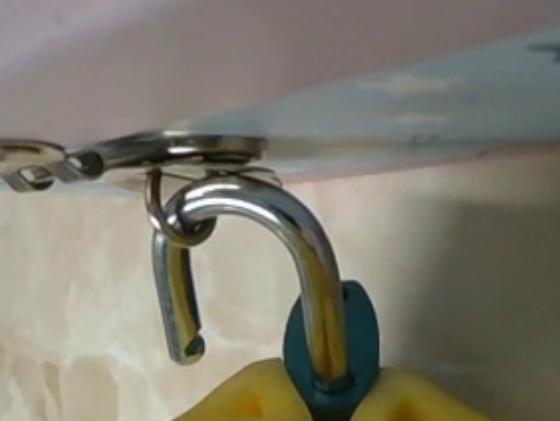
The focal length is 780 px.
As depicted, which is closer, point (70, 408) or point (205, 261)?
point (205, 261)

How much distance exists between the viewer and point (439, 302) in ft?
0.366

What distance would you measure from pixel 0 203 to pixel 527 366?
183 millimetres

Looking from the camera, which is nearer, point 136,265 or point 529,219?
point 529,219

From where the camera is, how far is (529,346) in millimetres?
100

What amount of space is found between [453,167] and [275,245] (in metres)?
0.042

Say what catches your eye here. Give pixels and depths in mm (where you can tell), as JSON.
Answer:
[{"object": "silver shackle", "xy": [263, 217]}, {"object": "padlock", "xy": [336, 334], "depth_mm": 89}]

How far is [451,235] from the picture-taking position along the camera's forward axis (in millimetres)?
110

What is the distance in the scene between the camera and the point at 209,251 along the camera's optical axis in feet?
0.510

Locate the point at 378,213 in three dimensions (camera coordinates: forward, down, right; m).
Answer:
(0.121, 0.000, 0.015)

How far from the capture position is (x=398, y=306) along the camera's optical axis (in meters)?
0.117

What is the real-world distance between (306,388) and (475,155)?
3.8cm

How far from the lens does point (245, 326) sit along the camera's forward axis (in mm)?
146

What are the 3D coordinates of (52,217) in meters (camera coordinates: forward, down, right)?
(0.213, 0.001, -0.060)

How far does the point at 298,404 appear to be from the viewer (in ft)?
0.277

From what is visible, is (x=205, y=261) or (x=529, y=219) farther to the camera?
(x=205, y=261)

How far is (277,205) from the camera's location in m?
0.087
